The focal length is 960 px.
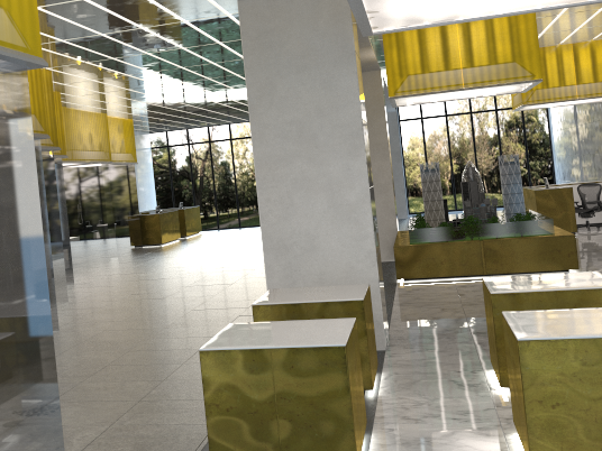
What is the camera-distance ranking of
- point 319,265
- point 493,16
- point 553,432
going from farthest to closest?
point 319,265, point 493,16, point 553,432

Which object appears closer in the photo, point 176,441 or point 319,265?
point 176,441

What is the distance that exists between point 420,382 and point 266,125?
14.7 ft

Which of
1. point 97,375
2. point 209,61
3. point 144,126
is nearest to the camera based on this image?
point 97,375

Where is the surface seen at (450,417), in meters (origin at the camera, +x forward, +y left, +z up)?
(10.68, -1.45, -1.97)

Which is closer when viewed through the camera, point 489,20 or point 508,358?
point 508,358

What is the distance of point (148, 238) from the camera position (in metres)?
44.1

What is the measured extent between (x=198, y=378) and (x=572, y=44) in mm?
22704

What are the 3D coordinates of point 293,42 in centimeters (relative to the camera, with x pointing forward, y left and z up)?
(1459, 12, 273)

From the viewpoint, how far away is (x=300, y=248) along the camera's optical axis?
581 inches

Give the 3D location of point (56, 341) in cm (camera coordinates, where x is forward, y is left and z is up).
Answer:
(1726, 443, -217)

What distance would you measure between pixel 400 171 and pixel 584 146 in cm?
988

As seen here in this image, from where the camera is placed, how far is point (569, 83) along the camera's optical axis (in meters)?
32.5

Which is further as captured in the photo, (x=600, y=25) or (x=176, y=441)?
(x=600, y=25)

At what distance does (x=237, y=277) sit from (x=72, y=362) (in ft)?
39.5

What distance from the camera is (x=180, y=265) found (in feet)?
106

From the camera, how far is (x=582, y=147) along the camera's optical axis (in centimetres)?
4358

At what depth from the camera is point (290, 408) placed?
8.74 metres

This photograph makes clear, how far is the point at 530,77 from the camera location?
22.0 metres

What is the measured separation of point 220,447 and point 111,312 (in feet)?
41.5

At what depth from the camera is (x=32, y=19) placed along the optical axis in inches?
327

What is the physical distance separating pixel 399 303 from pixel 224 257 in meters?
15.4

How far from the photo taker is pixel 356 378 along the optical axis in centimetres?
948
